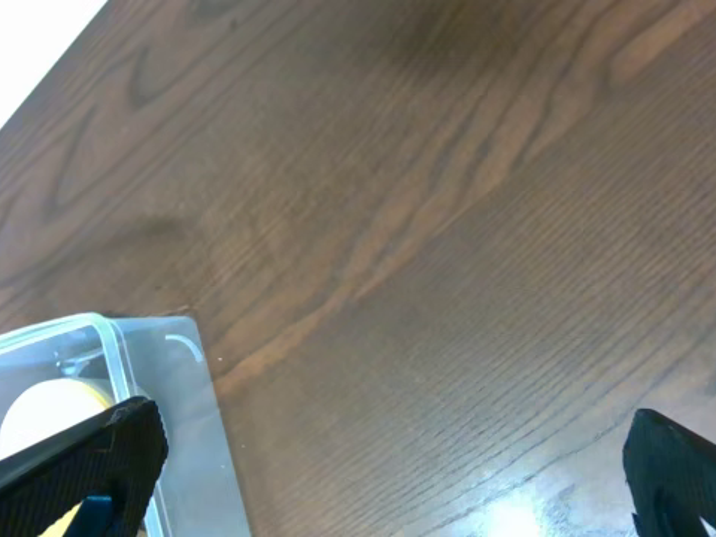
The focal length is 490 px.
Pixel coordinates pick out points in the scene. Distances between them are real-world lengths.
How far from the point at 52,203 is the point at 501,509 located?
451 mm

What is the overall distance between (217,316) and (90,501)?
31.5 centimetres

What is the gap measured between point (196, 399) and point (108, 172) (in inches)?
8.38

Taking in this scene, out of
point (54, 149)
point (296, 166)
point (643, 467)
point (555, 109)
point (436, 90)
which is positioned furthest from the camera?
point (54, 149)

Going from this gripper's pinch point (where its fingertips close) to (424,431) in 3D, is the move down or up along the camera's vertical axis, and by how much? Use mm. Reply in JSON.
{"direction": "down", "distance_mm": 78}

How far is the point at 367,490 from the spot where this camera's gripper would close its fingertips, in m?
0.280

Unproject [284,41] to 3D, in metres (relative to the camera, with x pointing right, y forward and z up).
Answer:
(-0.055, 0.369, 0.173)

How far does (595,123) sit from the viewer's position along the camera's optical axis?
11.49 inches

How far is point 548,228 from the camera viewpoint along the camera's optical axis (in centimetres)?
30.2

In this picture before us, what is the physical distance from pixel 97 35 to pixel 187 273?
229 mm

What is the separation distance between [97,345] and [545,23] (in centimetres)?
38.5

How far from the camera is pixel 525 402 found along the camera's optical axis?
1.008 ft

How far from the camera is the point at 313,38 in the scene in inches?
14.17

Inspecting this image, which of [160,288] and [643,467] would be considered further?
[160,288]

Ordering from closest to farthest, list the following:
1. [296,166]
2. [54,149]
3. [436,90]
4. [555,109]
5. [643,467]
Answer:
[643,467]
[555,109]
[436,90]
[296,166]
[54,149]

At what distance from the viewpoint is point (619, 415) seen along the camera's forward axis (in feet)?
0.943

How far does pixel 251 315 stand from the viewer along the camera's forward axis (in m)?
0.379

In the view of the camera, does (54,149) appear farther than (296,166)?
Yes

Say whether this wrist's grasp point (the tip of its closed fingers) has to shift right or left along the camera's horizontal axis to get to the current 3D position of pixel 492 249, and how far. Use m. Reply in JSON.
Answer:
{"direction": "right", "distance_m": 0.084}

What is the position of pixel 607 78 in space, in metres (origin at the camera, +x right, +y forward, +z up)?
(0.156, 0.289, 0.118)

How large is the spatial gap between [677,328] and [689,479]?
0.250 meters

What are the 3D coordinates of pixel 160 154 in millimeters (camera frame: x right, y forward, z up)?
(-163, 410, 95)

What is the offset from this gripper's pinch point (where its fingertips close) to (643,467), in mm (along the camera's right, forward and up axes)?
(46, -11, -1)

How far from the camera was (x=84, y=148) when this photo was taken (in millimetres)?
439

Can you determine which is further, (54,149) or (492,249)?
(54,149)

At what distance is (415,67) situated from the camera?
33.3cm

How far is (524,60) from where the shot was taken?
12.09 inches
